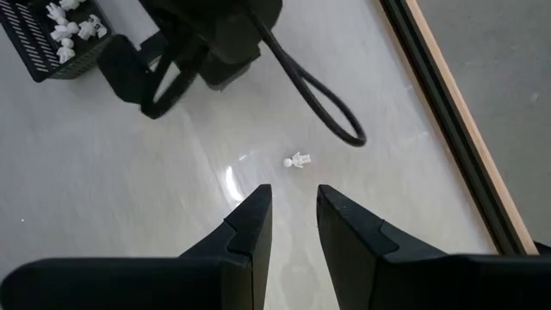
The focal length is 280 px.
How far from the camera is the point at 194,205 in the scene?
0.374 m

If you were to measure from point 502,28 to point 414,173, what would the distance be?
1.238 m

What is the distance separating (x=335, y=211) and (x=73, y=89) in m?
0.440

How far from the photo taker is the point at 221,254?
60 mm

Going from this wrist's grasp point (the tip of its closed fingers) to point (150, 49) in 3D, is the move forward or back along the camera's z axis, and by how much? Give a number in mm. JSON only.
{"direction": "forward", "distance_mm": 167}

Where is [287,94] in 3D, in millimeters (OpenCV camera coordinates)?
(19, -80, 371)

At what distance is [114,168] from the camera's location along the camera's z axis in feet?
1.256

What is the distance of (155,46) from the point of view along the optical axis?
27.7 centimetres

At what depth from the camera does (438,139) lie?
35.6 centimetres

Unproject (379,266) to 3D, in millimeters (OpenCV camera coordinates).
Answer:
(23, 24, 61)

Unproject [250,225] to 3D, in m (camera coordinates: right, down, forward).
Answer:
(-0.006, 0.018, 0.073)

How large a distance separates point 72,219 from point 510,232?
1.860 feet

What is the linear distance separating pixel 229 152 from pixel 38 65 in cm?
25.9

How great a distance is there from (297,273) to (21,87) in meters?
0.462

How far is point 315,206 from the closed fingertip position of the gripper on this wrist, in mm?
263

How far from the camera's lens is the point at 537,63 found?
1.144 meters

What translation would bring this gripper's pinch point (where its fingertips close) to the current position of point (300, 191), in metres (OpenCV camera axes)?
(0.025, 0.028, 0.257)

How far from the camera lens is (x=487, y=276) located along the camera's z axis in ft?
0.118

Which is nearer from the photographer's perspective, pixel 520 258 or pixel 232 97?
pixel 520 258

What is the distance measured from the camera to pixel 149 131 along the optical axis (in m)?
0.381

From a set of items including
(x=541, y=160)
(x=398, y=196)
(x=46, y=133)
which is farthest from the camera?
(x=541, y=160)

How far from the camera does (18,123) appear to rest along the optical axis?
1.292ft

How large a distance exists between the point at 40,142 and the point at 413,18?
52.5cm

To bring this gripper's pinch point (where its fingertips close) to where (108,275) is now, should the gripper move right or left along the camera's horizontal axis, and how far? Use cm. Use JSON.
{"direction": "left", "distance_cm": 3.1}

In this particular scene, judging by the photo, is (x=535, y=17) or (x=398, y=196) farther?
(x=535, y=17)

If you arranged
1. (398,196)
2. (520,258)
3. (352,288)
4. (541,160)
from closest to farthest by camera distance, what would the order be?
(520,258), (352,288), (398,196), (541,160)
